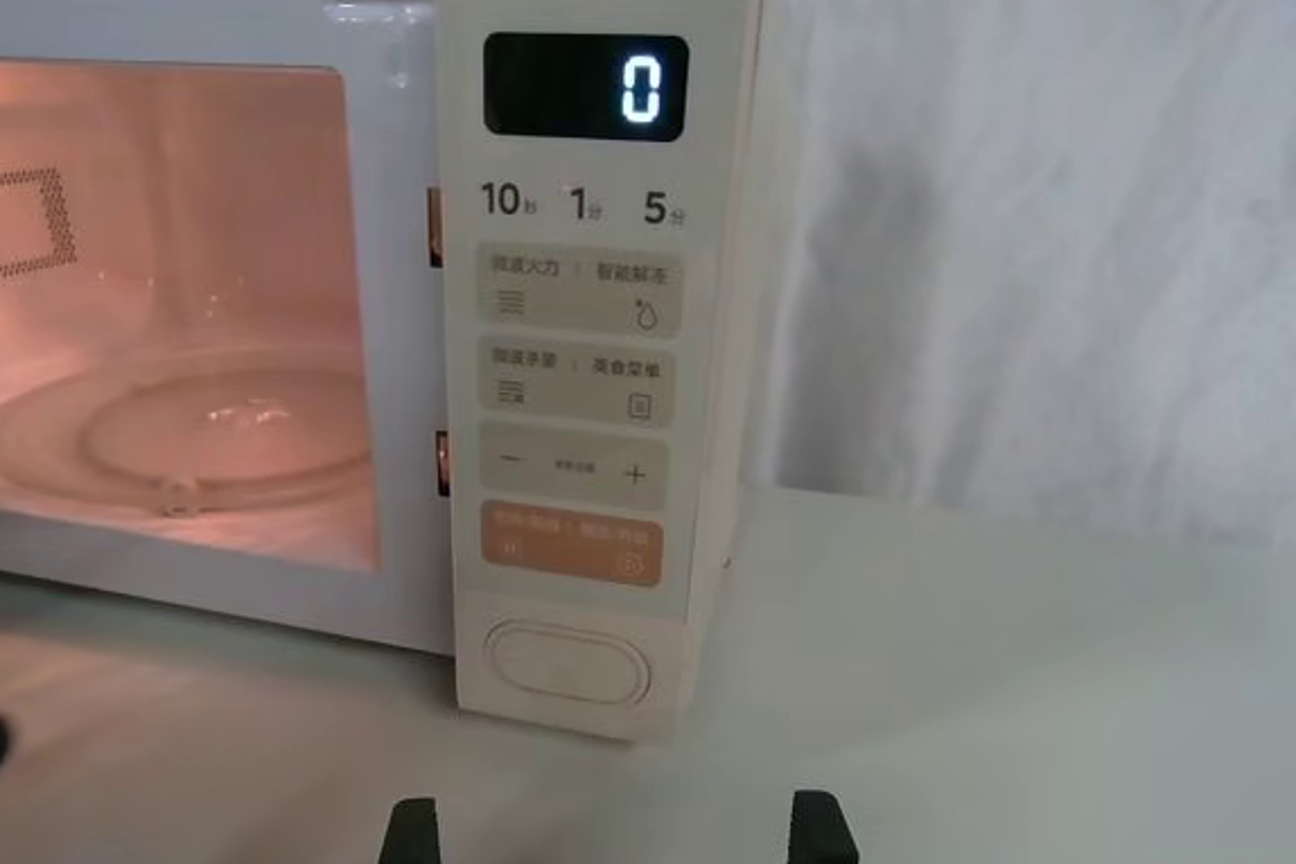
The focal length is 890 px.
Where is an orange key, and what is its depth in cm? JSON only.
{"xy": [572, 544], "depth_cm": 28.1}
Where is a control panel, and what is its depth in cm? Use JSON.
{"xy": [572, 659], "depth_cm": 30.1}
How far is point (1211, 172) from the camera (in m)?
0.49
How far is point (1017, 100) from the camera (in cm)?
50.5
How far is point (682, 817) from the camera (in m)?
0.30
